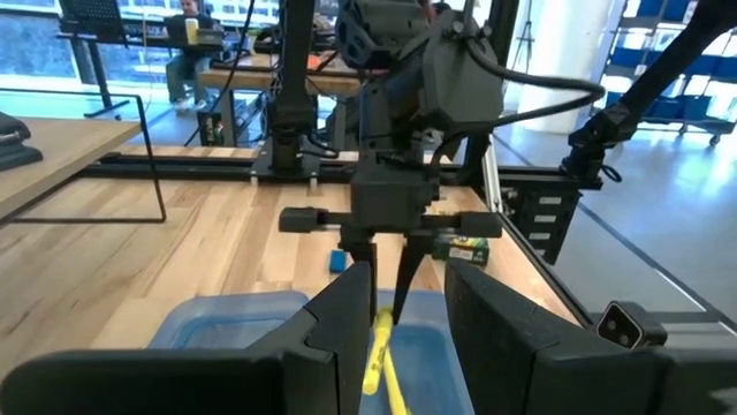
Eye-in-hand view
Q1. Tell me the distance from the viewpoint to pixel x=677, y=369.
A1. about 3.5cm

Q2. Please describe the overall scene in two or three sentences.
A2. A black robotic gripper hangs over a wooden table and holds a yellow object above a translucent blue container, with another such container beside it. Black gripper fingers are visible in the foreground. Behind the table is a bright indoor workspace with desks, shelving with blue bins, large windows and a seated person.

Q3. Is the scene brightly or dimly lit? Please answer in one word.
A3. Brightly.

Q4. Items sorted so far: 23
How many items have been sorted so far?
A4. 23 items.

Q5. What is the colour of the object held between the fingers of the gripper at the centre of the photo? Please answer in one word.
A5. Yellow.

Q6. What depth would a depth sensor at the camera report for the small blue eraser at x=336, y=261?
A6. about 48.0cm

